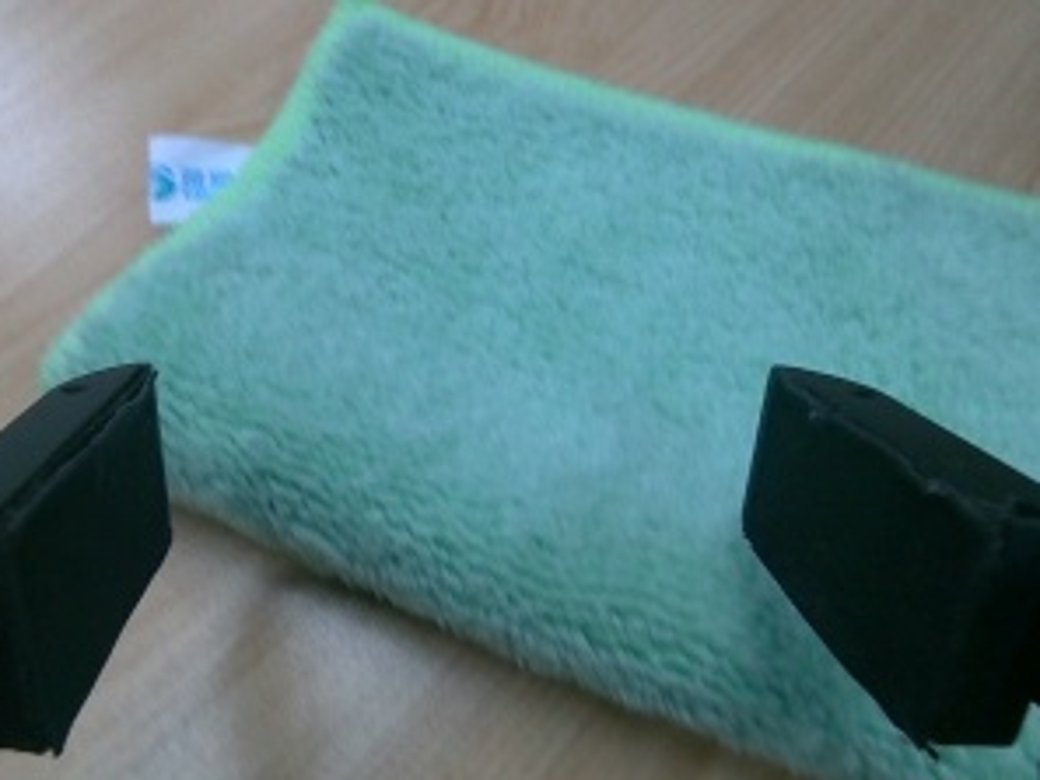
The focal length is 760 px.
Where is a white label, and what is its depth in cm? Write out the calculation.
Location: (194, 166)
Edge pixels: (148, 180), (229, 180)
Size in pixels = 229 - 148 = 81 px
Physical size ≈ 1.9 cm
Depth = focal length · physical size / size in pixels = 760 · 1.9 / 81 = 17.8 cm
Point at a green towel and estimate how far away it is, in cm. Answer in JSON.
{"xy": [463, 323], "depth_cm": 14.7}
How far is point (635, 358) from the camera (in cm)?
14.2
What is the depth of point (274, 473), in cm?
12.4
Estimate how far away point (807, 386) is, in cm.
9.4
